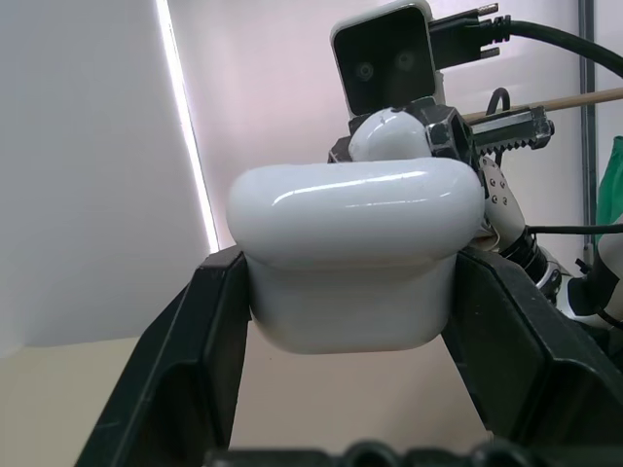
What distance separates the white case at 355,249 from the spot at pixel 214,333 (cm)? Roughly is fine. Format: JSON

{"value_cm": 3}

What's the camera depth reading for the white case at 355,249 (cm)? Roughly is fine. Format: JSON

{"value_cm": 8}

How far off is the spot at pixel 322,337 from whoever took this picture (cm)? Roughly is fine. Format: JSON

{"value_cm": 9}

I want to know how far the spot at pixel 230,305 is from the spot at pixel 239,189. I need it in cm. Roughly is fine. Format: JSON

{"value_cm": 2}

